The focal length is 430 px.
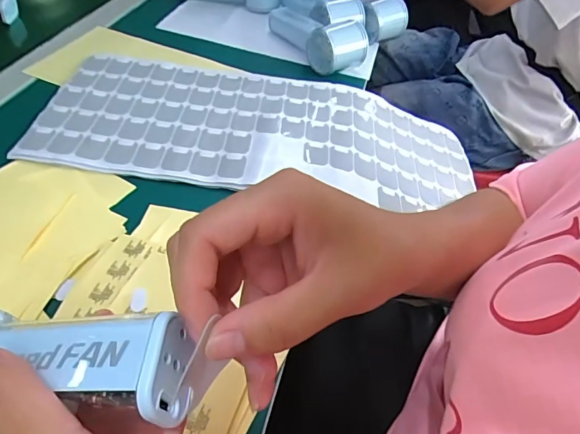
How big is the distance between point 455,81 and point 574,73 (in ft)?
0.633

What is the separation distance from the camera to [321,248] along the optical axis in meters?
0.175

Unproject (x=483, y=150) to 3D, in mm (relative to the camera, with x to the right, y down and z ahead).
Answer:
(377, -130, 858)

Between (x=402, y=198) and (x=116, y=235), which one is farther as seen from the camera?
(x=402, y=198)

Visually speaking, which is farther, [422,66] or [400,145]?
[422,66]

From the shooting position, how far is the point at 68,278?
1.007ft

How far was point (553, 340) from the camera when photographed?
20.0 cm

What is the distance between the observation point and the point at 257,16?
2.188ft

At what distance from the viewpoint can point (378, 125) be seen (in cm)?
50.1

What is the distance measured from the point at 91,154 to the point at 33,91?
14.8 centimetres

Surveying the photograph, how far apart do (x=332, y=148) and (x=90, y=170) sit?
0.233 metres

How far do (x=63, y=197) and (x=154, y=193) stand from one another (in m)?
0.074

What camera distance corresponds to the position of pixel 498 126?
2.679 feet

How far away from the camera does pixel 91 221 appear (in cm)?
34.6

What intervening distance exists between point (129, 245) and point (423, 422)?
263 millimetres

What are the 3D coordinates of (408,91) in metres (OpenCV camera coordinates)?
(0.243, -0.258, 0.898)

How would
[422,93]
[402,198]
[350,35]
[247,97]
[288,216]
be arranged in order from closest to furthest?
[288,216] → [402,198] → [247,97] → [350,35] → [422,93]

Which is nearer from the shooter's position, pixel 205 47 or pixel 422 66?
pixel 205 47

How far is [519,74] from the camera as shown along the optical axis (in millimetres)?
805

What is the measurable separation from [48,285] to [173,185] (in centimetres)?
13.4

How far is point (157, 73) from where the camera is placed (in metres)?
0.504

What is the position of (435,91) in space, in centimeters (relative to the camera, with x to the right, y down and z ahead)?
(28.1, -24.5, 85.1)

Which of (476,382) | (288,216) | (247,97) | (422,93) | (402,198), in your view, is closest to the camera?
(288,216)
